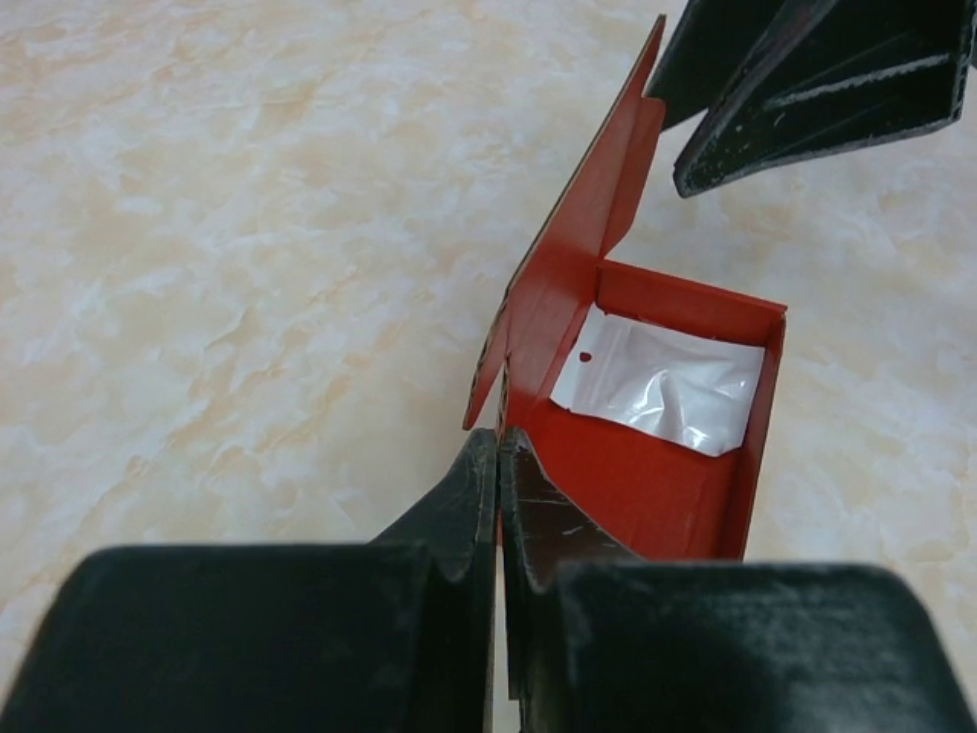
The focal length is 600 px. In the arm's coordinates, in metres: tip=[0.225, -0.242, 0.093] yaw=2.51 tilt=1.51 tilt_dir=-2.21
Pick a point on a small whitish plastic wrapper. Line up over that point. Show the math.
Small whitish plastic wrapper: at (680, 388)
Where the gripper would land: (494, 554)
Gap right in the image ≈ 0.077 m
Gap up in the image ≈ 0.069 m
Image right, in the arm's axes = (cos(yaw), sin(yaw)) = (cos(2.51), sin(2.51)) = (-0.807, 0.590)
Image up, in the arm's axes = (-sin(yaw), cos(yaw)) = (-0.590, -0.807)
Move = gap right * image right + gap up * image up = 0.077 * (-0.807, 0.590) + 0.069 * (-0.590, -0.807) = (-0.103, -0.010) m
Target = tip + move = (0.225, -0.242) + (-0.103, -0.010) = (0.122, -0.252) m
Length of the move = sqrt((-0.103)^2 + (-0.010)^2) = 0.103 m
Lined up before moving (within 0.02 m)? 0.103 >= 0.02, so no
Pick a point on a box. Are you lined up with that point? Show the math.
Box: at (673, 503)
Where the gripper would land: (494, 554)
Gap right in the image ≈ 0.067 m
Gap up in the image ≈ 0.020 m
Image right, in the arm's axes = (cos(yaw), sin(yaw)) = (cos(2.51), sin(2.51)) = (-0.807, 0.590)
Image up, in the arm's axes = (-sin(yaw), cos(yaw)) = (-0.590, -0.807)
Move = gap right * image right + gap up * image up = 0.067 * (-0.807, 0.590) + 0.020 * (-0.590, -0.807) = (-0.066, 0.023) m
Target = tip + move = (0.225, -0.242) + (-0.066, 0.023) = (0.159, -0.219) m
Length of the move = sqrt((-0.066)^2 + 0.023^2) = 0.070 m
Lined up (within 0.02 m)? 0.070 >= 0.02, so no
